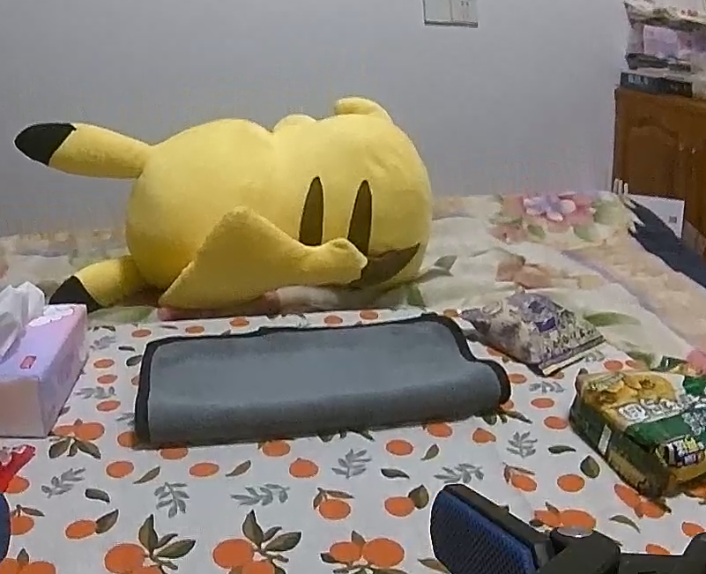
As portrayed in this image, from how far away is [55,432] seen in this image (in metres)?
0.473

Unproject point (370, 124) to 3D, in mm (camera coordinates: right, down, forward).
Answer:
(27, -209, 834)

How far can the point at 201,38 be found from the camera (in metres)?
1.692

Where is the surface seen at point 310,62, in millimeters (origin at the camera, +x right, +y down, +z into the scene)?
(-101, -636, 1785)

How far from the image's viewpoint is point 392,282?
0.858m

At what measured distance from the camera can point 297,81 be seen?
179.6 cm

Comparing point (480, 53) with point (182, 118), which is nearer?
point (182, 118)

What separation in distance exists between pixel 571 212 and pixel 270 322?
72.5 cm

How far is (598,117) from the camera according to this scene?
2030 millimetres

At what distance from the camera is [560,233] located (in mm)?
1126

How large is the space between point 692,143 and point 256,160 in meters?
1.439

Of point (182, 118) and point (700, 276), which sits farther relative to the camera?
point (182, 118)

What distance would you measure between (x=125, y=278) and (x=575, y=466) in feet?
1.943

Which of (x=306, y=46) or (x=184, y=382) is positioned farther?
(x=306, y=46)

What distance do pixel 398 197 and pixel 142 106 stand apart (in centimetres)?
117.7

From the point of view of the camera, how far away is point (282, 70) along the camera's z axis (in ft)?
5.822

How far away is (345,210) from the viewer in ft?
2.593
